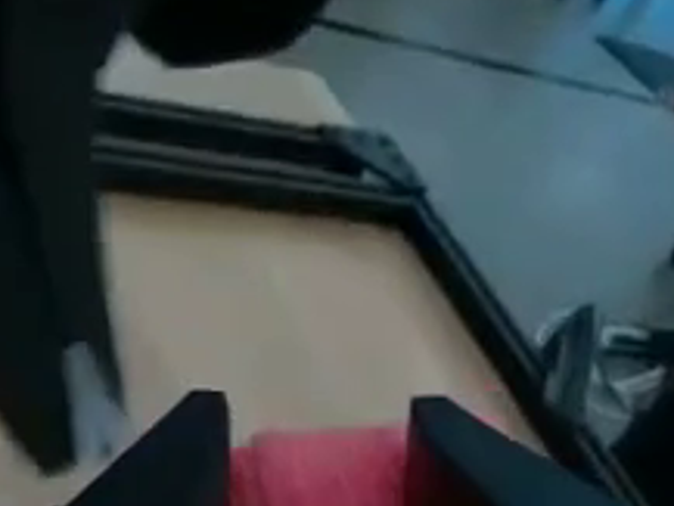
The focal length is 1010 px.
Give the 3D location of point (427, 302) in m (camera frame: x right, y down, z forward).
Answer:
(0.053, 0.031, 0.625)

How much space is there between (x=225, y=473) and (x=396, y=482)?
0.023 meters

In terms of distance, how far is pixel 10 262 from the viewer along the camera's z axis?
13.0 centimetres

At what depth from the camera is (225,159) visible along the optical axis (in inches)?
24.04

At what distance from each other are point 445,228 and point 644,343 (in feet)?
6.152

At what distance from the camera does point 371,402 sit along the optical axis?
0.524 m

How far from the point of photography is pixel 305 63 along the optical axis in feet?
9.943

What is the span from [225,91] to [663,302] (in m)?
2.404

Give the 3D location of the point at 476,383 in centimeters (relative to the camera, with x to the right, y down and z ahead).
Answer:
(7.7, 7.4, 58.5)

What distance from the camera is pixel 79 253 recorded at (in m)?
0.136

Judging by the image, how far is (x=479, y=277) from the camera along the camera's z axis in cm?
64.3

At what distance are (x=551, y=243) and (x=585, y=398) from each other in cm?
230.4

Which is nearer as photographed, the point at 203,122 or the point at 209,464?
the point at 209,464

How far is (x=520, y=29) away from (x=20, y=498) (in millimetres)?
4130

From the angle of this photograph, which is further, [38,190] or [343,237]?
[343,237]

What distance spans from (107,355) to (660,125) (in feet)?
13.768

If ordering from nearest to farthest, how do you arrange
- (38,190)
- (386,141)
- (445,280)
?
(38,190) < (445,280) < (386,141)

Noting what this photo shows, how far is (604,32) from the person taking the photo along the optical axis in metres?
4.768

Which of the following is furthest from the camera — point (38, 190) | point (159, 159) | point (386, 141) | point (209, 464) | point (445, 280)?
point (386, 141)

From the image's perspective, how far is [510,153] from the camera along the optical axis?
3212mm

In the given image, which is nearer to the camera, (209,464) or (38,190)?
(209,464)

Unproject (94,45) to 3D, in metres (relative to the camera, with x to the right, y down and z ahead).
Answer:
(-0.036, -0.031, 0.146)

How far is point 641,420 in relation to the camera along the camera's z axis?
110.4 cm
